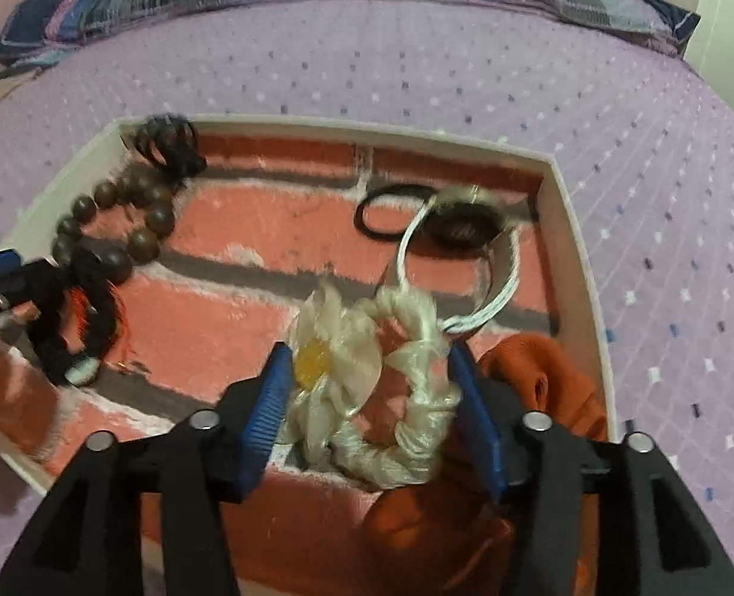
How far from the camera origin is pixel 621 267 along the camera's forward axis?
0.633ft

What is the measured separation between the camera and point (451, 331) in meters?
0.147

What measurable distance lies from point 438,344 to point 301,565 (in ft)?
0.323

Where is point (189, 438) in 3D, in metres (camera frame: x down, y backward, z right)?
(0.032, -0.070, -0.038)

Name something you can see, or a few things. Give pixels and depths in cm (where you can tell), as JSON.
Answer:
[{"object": "orange scrunchie", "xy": [546, 375], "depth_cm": 10.5}, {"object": "cream flower scrunchie", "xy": [367, 357], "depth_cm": 12.4}, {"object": "white-strap watch", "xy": [463, 232], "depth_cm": 17.5}, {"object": "thin black hair tie", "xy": [391, 220]}]

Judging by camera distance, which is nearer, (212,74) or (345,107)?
(345,107)

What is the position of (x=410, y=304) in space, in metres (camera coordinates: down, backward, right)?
(0.002, -0.130, 0.015)

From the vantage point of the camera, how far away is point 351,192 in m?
0.222

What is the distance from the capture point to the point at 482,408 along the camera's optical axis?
8.5 centimetres

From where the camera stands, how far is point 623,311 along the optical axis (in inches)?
6.90

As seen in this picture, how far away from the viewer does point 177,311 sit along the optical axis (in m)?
0.171

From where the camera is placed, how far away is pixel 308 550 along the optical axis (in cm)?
11.4

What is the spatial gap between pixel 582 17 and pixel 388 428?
103.5 cm

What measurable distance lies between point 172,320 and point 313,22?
0.548 meters

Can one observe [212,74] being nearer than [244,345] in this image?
No

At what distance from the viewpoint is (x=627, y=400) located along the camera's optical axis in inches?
5.75

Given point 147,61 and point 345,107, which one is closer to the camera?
point 345,107

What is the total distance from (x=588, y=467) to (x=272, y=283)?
15.9 cm
